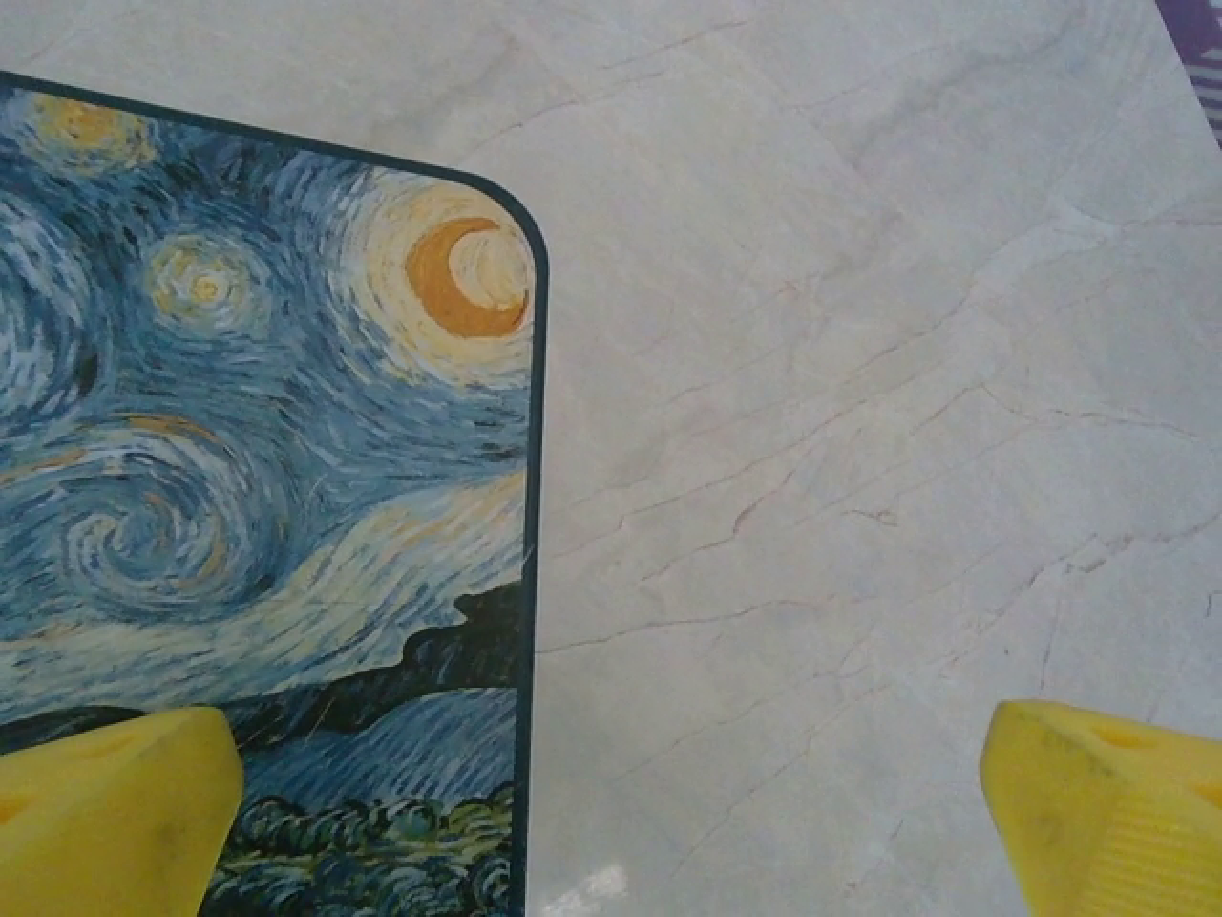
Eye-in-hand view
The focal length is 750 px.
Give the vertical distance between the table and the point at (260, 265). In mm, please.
About 74 mm

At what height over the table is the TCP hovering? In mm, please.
About 94 mm

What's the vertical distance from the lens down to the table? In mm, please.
About 184 mm

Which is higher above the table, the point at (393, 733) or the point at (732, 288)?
The point at (393, 733)

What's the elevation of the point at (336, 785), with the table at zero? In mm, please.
About 75 mm

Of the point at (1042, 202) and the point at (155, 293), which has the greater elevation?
The point at (155, 293)

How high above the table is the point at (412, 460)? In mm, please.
About 75 mm

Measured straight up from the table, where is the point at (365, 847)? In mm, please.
About 75 mm

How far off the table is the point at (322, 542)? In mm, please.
About 75 mm

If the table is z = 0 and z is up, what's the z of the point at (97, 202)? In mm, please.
About 74 mm

